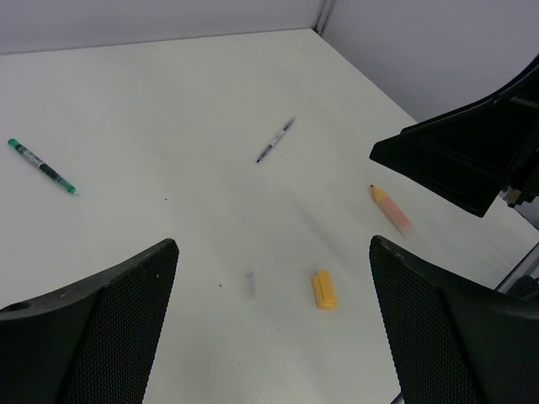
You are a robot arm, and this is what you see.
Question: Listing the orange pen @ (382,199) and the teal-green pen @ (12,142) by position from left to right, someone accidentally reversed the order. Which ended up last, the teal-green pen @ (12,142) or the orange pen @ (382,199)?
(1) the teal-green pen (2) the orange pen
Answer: (1)

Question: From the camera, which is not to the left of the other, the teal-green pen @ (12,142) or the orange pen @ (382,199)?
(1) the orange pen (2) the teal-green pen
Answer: (1)

